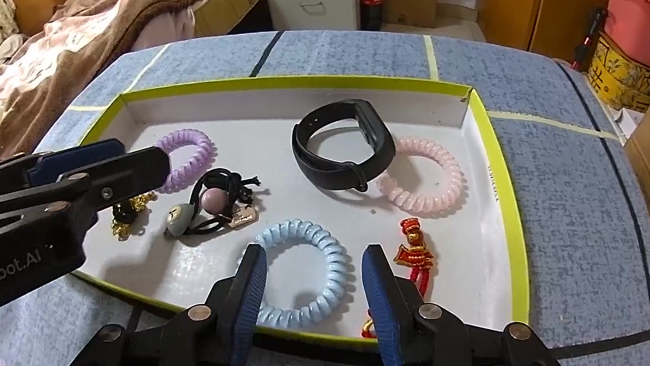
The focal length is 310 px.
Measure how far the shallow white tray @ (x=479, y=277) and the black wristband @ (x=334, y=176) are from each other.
3.5 inches

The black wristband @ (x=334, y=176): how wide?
2.0 inches, roughly.

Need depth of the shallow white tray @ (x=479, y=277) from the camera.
5.1 inches or so.

